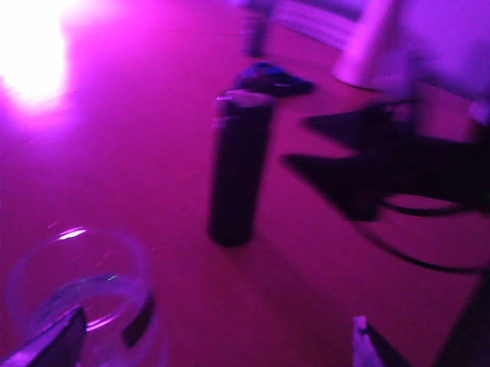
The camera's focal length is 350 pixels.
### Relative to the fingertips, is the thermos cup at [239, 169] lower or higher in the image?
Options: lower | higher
higher

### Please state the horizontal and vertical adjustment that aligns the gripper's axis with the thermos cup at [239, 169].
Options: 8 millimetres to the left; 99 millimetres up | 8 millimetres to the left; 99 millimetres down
8 millimetres to the left; 99 millimetres down

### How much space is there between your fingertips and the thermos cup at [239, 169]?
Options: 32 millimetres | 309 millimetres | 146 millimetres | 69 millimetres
309 millimetres

